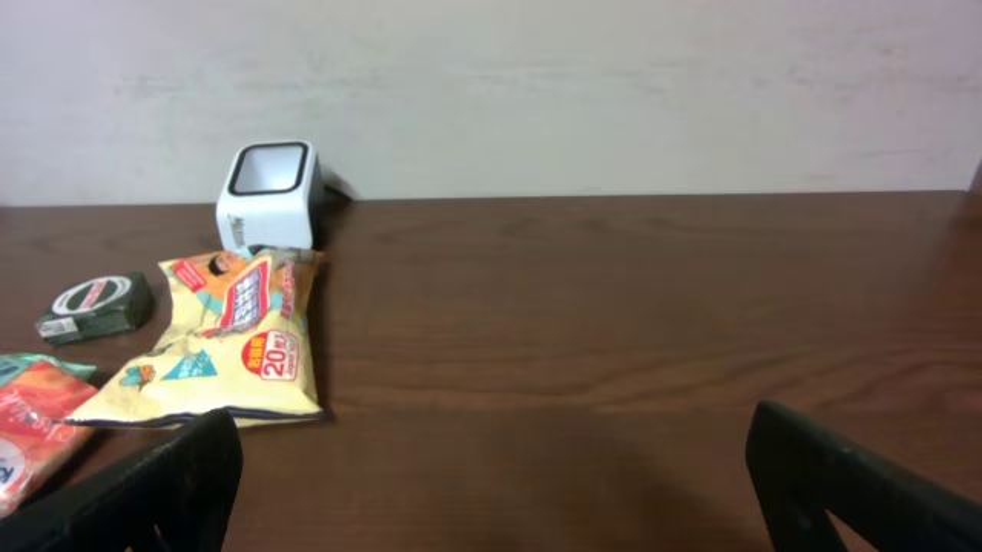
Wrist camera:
- lateral correction for the snack bag at (230, 345) (mm): left by 160
- the snack bag at (230, 345) forward distance from tips along the gripper's pointing direction (mm): 189
